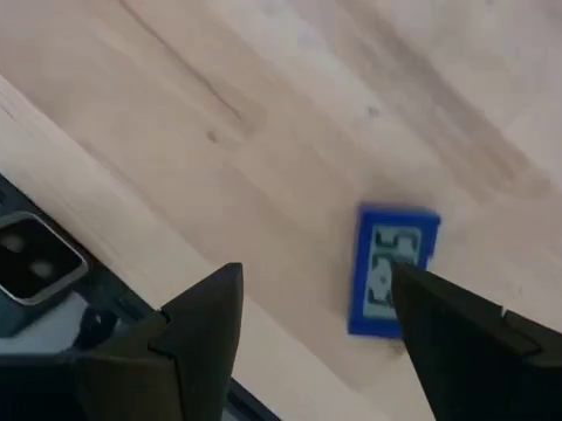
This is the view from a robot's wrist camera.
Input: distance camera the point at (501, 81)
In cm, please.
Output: 16.2 centimetres
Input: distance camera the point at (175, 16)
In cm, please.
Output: 17.2 centimetres
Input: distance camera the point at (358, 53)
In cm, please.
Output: 16.6 centimetres
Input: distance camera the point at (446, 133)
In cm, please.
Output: 16.9 centimetres
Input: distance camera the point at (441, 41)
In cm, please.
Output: 16.1 centimetres
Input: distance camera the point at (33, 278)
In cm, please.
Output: 17.3 centimetres
